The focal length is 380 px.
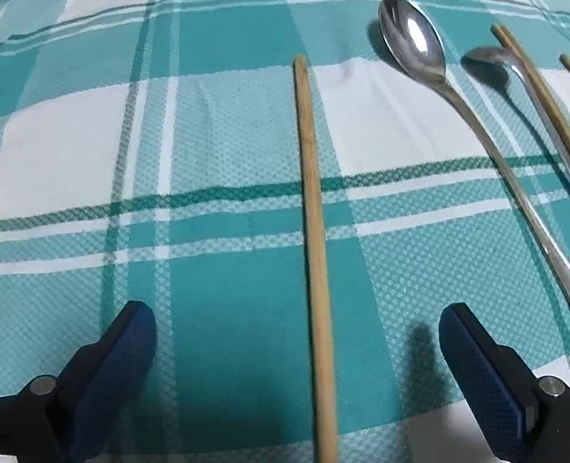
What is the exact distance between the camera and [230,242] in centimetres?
14.0

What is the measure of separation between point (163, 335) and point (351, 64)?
164mm

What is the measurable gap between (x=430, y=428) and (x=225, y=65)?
19.1cm

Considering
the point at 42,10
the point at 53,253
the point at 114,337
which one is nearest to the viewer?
the point at 114,337

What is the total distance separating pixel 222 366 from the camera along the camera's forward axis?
11.9cm

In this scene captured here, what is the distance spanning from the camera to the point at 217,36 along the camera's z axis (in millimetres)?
200

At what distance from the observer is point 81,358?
0.079 metres

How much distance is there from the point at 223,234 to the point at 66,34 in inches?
7.83

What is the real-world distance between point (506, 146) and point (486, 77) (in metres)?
0.057

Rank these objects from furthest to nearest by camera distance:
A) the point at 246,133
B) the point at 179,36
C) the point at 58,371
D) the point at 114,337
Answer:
the point at 179,36
the point at 246,133
the point at 58,371
the point at 114,337

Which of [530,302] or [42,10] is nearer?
[530,302]

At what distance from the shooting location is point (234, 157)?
15.8cm

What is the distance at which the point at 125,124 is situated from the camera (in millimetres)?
167

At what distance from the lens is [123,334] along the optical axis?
92 millimetres

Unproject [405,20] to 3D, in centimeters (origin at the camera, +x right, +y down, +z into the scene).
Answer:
(6.7, -11.7, 18.1)

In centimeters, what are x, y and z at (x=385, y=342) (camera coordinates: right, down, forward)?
(3.4, 3.8, 12.4)

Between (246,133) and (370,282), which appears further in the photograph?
(246,133)

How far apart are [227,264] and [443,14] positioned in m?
0.236

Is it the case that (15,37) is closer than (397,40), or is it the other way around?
(397,40)

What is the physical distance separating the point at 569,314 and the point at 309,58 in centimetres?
18.3

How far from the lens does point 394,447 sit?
0.106 m

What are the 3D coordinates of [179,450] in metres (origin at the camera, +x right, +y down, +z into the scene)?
(-0.034, 0.071, 0.105)

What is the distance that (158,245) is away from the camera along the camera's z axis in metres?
0.139
